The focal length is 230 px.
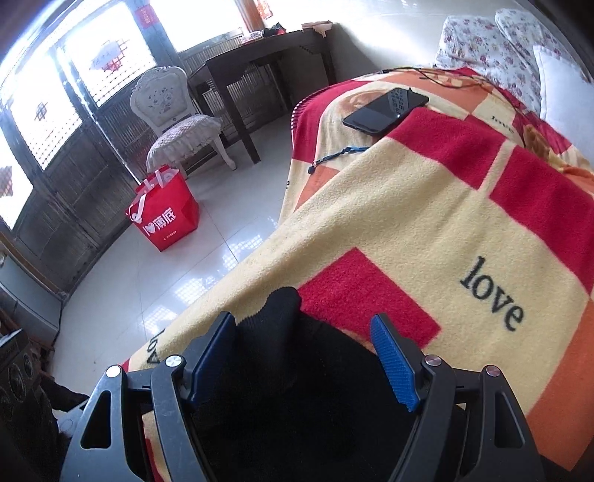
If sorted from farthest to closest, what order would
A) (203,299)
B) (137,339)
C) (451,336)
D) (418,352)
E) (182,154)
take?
(182,154) > (137,339) > (203,299) > (451,336) > (418,352)

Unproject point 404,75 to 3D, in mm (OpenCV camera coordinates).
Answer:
(282, -489, 429)

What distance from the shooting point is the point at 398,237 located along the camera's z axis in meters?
0.155

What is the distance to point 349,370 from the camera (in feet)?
0.305

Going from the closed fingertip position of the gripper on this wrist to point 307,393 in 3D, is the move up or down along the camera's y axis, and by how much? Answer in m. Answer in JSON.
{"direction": "down", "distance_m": 0.027}

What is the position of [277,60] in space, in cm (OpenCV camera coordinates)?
(-23.0, -185.5, 158.5)

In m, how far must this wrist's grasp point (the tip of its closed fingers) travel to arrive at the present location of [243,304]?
0.055

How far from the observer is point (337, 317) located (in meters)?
0.140

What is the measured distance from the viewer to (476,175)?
5.22 inches

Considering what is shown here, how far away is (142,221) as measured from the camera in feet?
3.209

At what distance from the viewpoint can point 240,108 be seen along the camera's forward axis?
1.805 meters

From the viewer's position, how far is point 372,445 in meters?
0.076

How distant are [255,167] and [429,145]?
1.404m

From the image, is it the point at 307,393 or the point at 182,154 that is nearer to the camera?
the point at 307,393

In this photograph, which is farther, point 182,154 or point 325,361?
point 182,154

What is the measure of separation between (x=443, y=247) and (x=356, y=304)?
0.239 feet

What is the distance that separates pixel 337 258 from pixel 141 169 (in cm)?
216.2

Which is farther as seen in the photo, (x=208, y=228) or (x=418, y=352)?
(x=208, y=228)

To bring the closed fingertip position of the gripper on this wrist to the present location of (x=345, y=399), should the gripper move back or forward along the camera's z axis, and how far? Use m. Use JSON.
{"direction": "back", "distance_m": 0.041}

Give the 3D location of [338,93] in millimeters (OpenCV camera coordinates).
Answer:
(80, -352, 402)

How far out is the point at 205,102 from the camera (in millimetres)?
1473

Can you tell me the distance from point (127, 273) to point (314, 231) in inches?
63.06

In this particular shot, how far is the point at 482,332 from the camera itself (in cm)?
9.9

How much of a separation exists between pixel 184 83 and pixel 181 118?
287mm

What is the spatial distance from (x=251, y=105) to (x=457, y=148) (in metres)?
2.270

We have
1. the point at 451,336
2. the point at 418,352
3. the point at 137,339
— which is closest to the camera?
the point at 418,352

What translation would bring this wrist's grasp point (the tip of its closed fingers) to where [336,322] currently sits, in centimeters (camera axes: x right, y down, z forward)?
(2.1, 0.6, 0.8)
